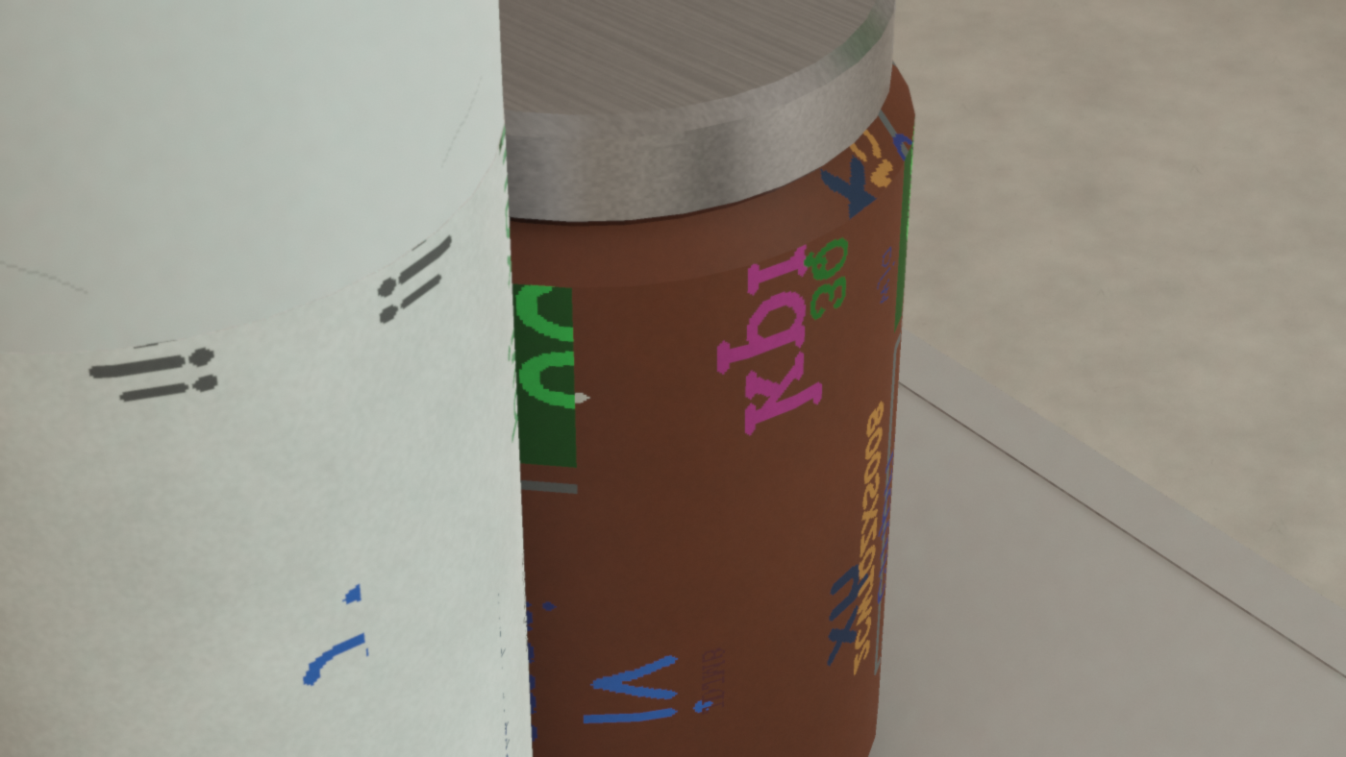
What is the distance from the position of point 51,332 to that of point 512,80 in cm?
9.4

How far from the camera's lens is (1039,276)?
1556mm

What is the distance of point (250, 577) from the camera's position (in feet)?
0.795

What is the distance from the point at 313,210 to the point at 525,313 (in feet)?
0.278

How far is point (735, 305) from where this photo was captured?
312 millimetres

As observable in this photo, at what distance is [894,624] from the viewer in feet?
1.382

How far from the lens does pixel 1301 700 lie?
1.335 ft

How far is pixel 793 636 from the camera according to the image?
350 millimetres

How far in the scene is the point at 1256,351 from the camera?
1494mm

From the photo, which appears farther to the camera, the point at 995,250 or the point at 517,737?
the point at 995,250

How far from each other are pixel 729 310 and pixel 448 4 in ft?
0.294

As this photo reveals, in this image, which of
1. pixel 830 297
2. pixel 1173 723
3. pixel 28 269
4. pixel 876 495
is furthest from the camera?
pixel 1173 723

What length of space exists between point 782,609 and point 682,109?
0.077 m

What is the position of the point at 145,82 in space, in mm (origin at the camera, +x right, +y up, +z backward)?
(-42, 24, -210)

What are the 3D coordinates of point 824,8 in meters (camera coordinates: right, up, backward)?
(0.018, 0.045, -0.318)

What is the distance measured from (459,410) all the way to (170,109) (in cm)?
5.1

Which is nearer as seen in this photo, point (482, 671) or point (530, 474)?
point (482, 671)

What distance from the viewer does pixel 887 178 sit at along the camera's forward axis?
1.063ft

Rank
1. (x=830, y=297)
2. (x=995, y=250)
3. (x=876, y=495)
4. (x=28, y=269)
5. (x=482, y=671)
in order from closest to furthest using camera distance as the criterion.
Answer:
(x=28, y=269) < (x=482, y=671) < (x=830, y=297) < (x=876, y=495) < (x=995, y=250)

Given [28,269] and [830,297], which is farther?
[830,297]

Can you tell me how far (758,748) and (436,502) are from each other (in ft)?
0.377

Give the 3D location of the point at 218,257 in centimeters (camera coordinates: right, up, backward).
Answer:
(-3.8, 1.0, -22.2)

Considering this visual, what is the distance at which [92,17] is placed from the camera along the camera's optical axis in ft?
0.675
